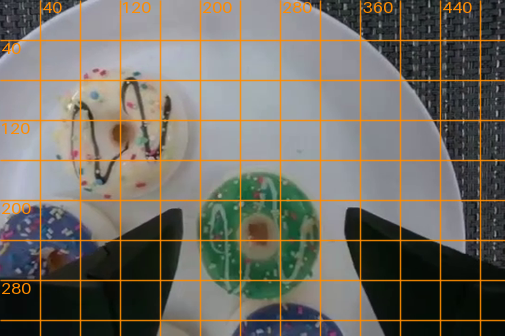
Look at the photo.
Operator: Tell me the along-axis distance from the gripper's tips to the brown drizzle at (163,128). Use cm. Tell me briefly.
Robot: About 1.0 cm.
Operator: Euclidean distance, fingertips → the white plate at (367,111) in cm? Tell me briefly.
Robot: About 5.9 cm straight-line.
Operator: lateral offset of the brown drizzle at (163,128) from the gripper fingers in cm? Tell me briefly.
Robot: Just about 3.7 cm left.
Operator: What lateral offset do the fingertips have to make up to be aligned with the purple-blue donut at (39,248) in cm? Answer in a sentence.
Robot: It comes to 8.5 cm left.
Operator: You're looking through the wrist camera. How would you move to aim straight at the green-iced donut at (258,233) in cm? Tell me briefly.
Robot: Approximately 0.3 cm left and 0.3 cm down.
